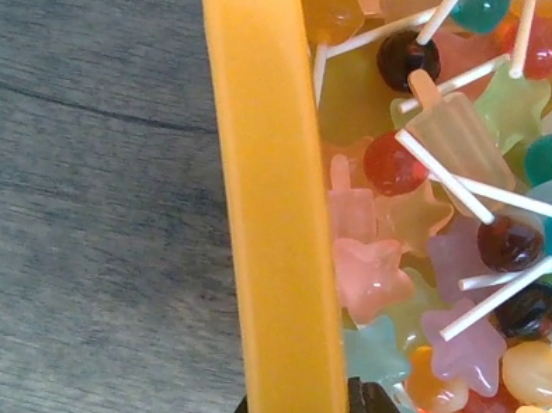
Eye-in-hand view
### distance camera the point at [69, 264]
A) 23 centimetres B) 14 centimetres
B

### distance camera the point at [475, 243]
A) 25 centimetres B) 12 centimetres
B

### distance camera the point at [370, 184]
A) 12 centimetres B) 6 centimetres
A

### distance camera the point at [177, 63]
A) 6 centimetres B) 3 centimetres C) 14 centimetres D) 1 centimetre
C

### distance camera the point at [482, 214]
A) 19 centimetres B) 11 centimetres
B

